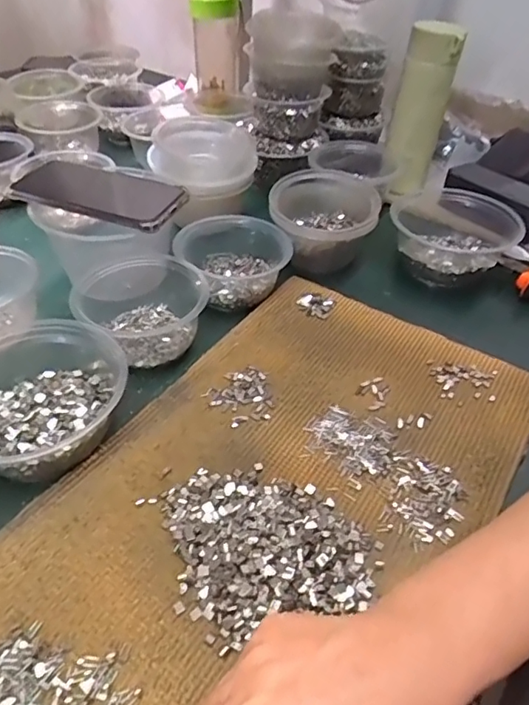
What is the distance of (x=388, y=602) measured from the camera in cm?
24.5

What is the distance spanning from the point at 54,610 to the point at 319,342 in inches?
11.80

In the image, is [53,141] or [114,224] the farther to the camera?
[53,141]

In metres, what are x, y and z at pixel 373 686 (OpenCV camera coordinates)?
(0.044, 0.136, 0.214)

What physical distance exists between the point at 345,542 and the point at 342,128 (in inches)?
22.74

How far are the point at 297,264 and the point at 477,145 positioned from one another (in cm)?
38.1

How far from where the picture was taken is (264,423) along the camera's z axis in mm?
417

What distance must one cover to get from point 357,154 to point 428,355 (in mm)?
333

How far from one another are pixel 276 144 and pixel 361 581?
53.5 cm

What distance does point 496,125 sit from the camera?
0.766 meters

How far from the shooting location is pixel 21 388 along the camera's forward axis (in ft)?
1.377

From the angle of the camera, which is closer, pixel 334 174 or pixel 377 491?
pixel 377 491

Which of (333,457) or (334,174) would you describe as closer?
(333,457)

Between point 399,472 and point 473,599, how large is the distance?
6.21 inches

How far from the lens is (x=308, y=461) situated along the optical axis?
1.288 ft

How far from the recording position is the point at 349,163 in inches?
27.31

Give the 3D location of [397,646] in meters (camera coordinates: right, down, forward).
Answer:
(0.056, 0.124, 0.222)

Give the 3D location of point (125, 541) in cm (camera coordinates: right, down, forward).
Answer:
(-9.1, 12.4, 34.5)

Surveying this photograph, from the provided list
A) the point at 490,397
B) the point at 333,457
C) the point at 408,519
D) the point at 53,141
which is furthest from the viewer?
the point at 53,141

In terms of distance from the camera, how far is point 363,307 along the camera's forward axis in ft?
1.722

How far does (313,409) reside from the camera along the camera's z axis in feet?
1.411

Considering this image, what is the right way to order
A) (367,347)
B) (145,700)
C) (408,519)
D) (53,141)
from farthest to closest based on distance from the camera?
(53,141) > (367,347) > (408,519) > (145,700)

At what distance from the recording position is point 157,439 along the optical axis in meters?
0.408
